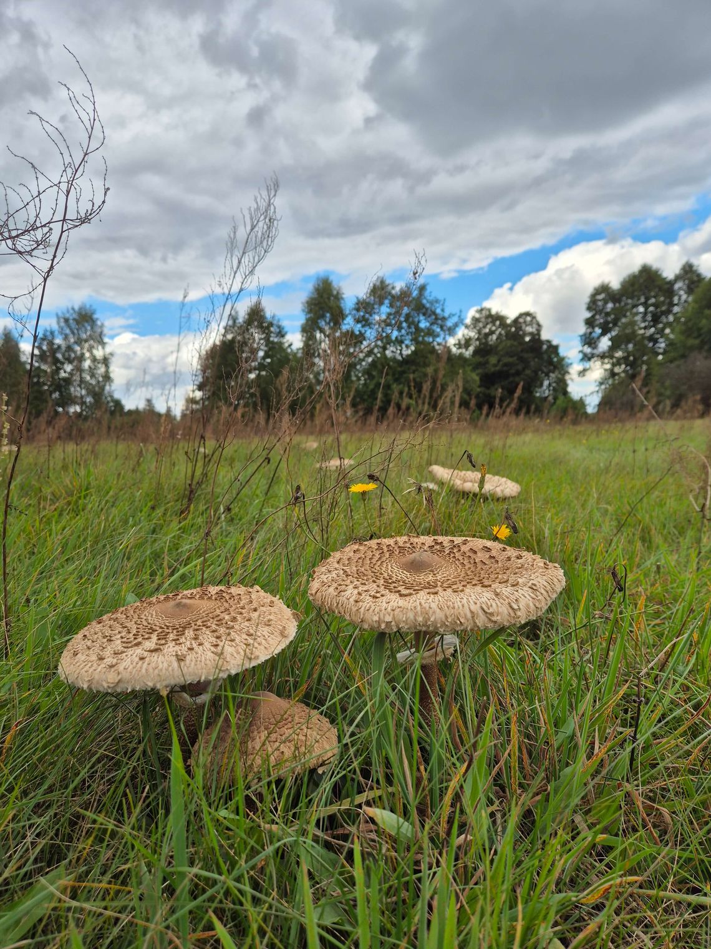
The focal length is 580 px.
At what distance from the camera does the mushroom cap at (x=434, y=584) appear?
A) 32.1 centimeters B) 92.2 centimeters C) 45.6 centimeters D) 64.9 centimeters
Answer:
C
Sanity check: how long is the mushroom cap at (x=434, y=584) really?
A) 20.0 centimeters B) 41.9 centimeters C) 28.9 centimeters
Answer:
A
